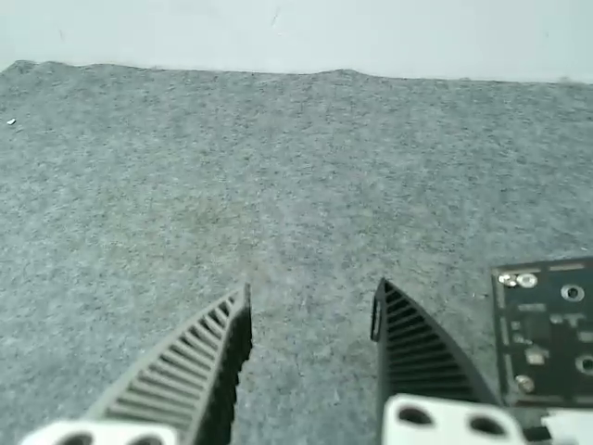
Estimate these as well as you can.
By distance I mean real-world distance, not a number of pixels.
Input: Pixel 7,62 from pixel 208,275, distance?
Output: 405 mm.
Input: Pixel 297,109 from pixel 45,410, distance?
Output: 271 mm.
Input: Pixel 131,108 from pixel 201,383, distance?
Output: 348 mm.
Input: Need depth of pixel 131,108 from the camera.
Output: 379 mm.
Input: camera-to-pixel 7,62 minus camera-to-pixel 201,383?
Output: 381 mm.
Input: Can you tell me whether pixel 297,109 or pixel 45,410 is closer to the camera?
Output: Pixel 45,410.
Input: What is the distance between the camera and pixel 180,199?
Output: 296 mm.
